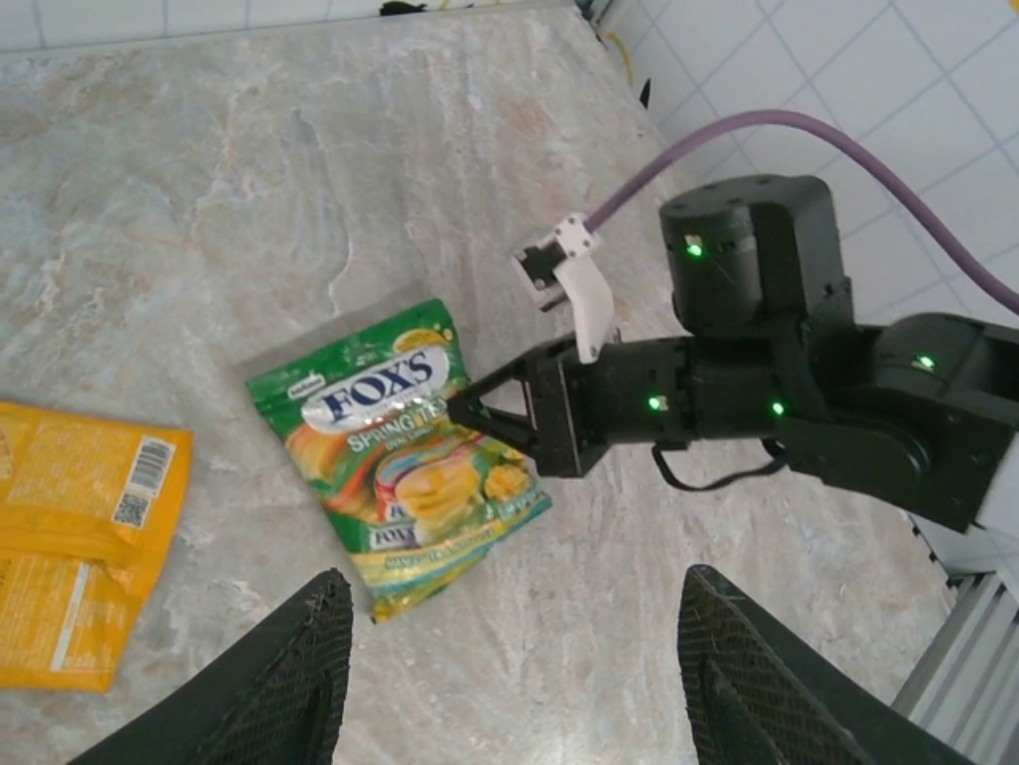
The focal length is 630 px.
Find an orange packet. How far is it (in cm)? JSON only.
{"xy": [93, 486], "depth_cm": 31.0}
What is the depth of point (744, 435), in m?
0.30
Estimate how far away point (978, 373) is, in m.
0.24
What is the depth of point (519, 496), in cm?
40.1
